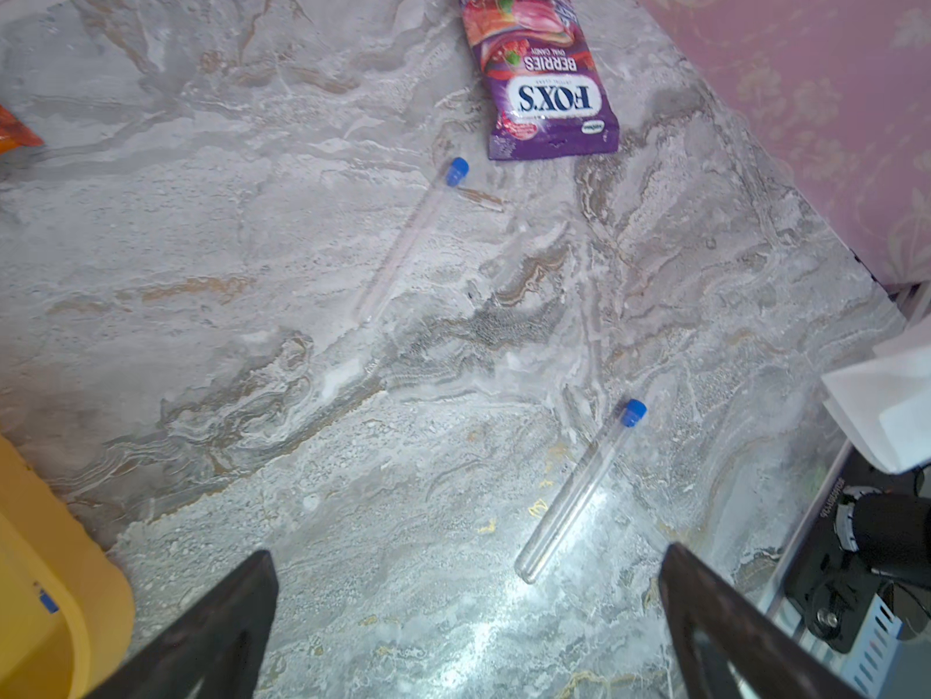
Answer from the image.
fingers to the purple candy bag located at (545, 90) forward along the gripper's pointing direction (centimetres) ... 34
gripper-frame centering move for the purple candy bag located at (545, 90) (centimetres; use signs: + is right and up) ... [+7, +12]
